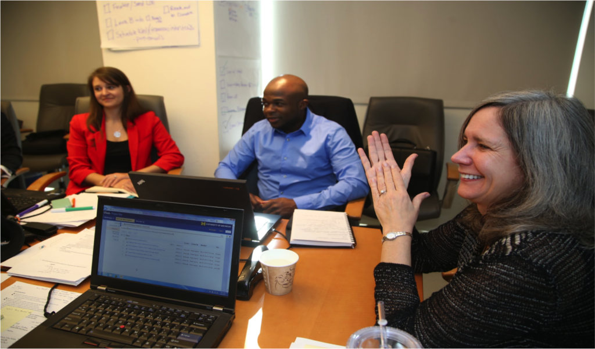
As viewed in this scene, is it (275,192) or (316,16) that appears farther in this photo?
(316,16)

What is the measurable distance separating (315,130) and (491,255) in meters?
1.36

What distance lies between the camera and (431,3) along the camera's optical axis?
2.59 meters

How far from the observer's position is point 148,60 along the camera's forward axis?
240 cm

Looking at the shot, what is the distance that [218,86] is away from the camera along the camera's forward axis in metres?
2.34

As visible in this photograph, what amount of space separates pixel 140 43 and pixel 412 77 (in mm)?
2056

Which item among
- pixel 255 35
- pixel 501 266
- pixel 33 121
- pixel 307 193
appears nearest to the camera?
pixel 501 266

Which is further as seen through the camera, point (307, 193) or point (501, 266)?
point (307, 193)

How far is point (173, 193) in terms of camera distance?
1096 mm

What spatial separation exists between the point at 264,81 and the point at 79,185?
169 cm

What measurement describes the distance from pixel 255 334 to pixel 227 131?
6.44 feet

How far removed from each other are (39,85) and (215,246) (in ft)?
14.1

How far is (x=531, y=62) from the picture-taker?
252 cm

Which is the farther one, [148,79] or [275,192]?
[148,79]

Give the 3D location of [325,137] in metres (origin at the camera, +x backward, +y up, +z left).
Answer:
(-1.91, 0.21, -0.15)

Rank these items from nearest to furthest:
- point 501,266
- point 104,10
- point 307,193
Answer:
point 501,266 → point 307,193 → point 104,10

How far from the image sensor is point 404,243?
0.88m

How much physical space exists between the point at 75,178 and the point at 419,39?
2603 mm

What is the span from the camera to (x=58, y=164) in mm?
2893

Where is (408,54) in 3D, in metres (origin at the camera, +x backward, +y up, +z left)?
(-2.73, 0.95, -0.88)

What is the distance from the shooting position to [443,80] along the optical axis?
2.70m

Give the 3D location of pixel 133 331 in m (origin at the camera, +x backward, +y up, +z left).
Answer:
(-0.69, -0.32, 0.33)

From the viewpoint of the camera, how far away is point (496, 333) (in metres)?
0.66
